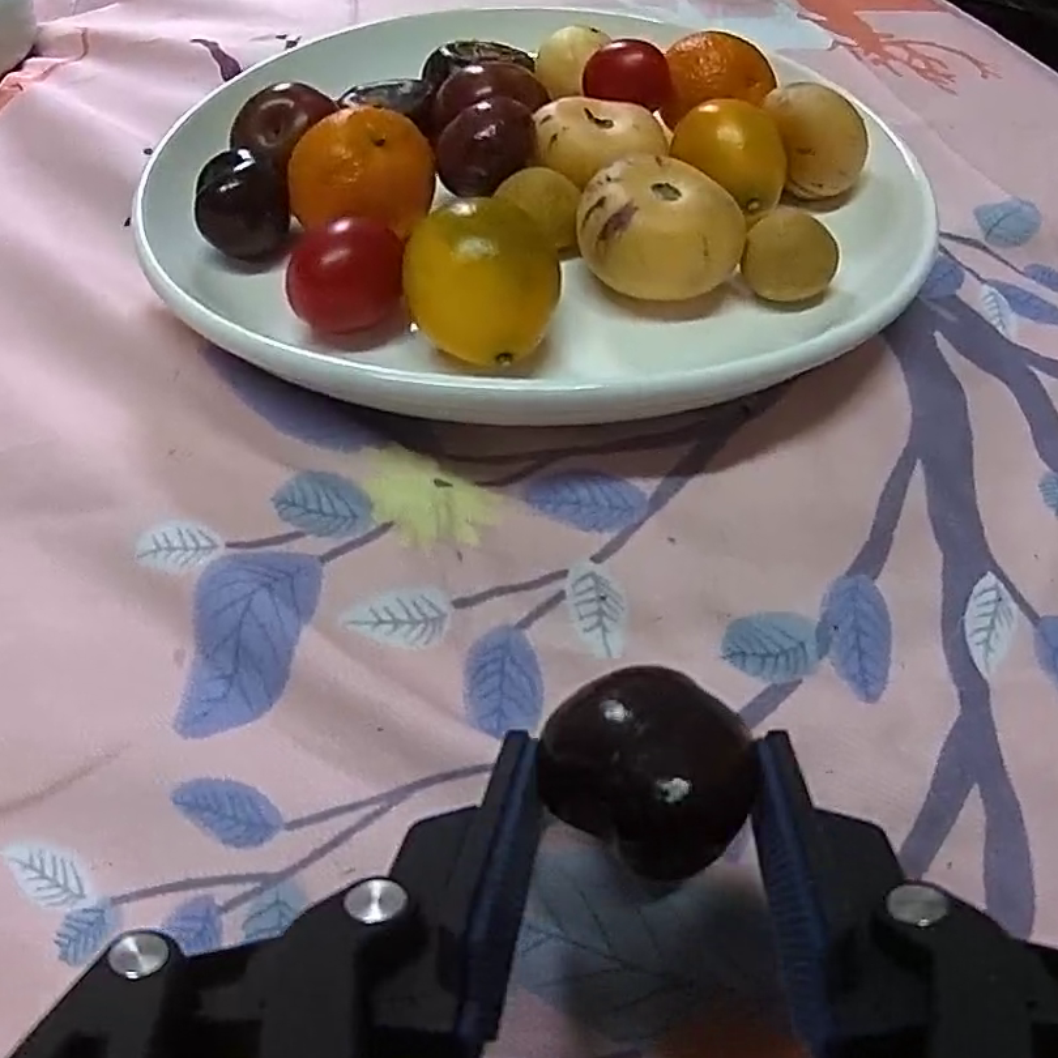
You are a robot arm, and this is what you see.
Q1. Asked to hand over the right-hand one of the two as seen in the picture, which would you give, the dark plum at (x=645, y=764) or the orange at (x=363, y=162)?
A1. the dark plum

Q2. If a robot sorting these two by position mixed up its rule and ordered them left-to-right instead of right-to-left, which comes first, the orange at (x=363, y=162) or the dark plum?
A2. the orange

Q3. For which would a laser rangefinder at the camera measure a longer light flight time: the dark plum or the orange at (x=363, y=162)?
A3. the orange

